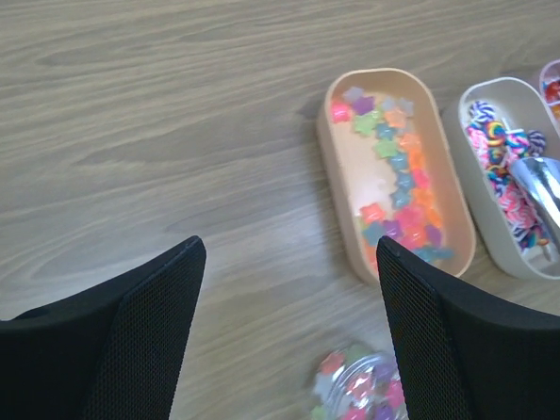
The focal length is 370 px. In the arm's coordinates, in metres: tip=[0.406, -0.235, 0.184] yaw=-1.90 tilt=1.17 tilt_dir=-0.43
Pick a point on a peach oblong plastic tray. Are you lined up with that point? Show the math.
Peach oblong plastic tray: at (361, 177)
Where the gripper would land if lowered vertically: (252, 275)
Offset right in the picture ≈ 0.095 m
Offset up in the picture ≈ 0.088 m
Picture right, in the arm's axes = (cos(yaw), sin(yaw)) = (cos(-1.90), sin(-1.90)) = (-0.323, -0.946)
Picture up, in the arm's axes = (-sin(yaw), cos(yaw)) = (0.946, -0.323)
Move = offset right * picture right + offset up * picture up = 0.095 * (-0.323, -0.946) + 0.088 * (0.946, -0.323) = (0.053, -0.118) m
Target = tip + move = (0.406, -0.235) + (0.053, -0.118) = (0.459, -0.353) m
Distance to move = sqrt(0.053^2 + (-0.118)^2) = 0.129 m
Lined up (within 0.02 m)? 0.129 >= 0.02, so no
